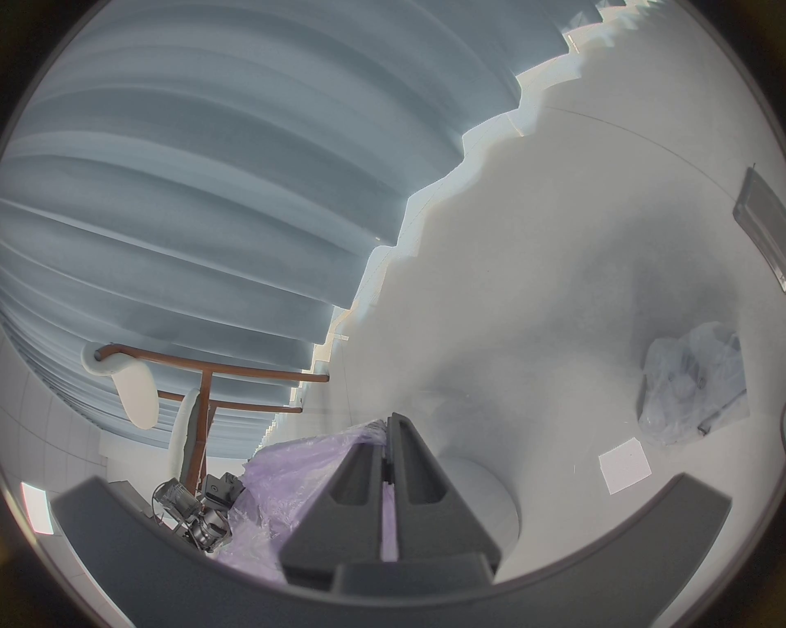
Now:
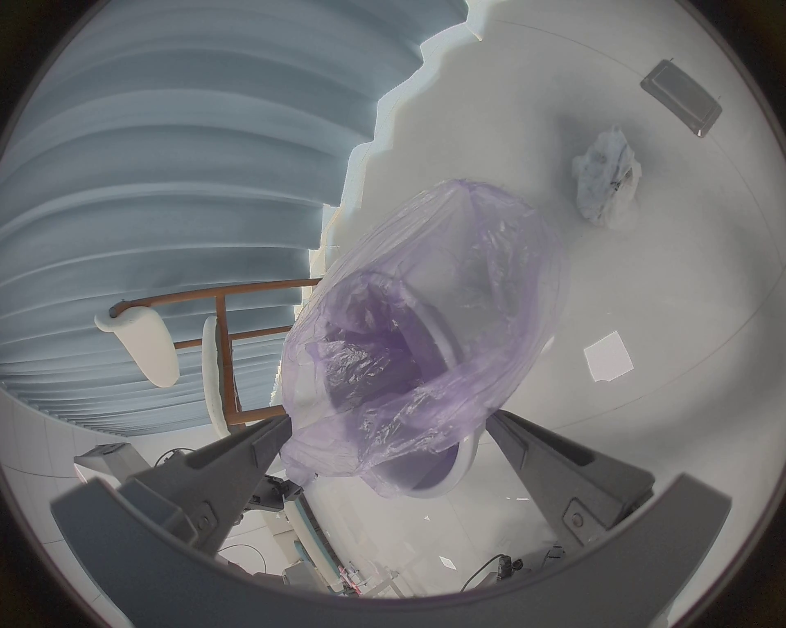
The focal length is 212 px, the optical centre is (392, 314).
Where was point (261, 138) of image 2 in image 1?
[272, 223]
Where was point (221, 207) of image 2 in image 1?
[224, 283]
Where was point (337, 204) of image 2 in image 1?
[347, 306]
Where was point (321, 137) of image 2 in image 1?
[338, 232]
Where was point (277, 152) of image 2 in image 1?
[288, 241]
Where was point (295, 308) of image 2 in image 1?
[291, 390]
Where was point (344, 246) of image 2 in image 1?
[346, 354]
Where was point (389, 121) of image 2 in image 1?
[417, 225]
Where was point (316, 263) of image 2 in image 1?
[319, 354]
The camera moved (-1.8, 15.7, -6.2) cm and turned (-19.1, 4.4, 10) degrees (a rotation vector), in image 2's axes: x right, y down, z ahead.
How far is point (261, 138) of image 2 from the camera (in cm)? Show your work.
Match in image 1: (272, 223)
Lens distortion: too large to triangulate
Depth by eye ≈ 36.7 cm
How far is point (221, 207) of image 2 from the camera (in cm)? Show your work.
Match in image 1: (224, 283)
Lens distortion: too large to triangulate
Depth by eye ≈ 45.6 cm
